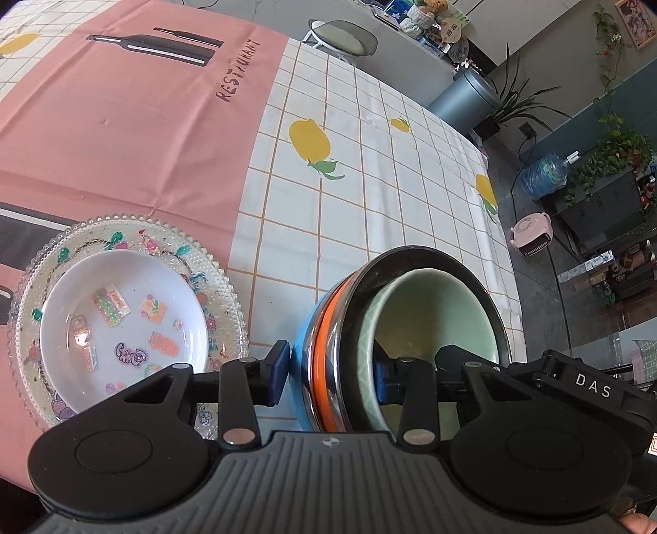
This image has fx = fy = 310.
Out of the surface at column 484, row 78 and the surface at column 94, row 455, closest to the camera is the surface at column 94, row 455.
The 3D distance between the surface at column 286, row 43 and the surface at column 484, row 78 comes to 62 inches.
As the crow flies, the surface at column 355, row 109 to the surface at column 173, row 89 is 9 inches.
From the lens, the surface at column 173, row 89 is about 9 inches away.
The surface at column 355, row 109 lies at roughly 14 inches from the camera.
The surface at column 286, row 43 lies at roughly 14 inches from the camera.
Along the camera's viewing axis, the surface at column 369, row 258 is 10 inches out.
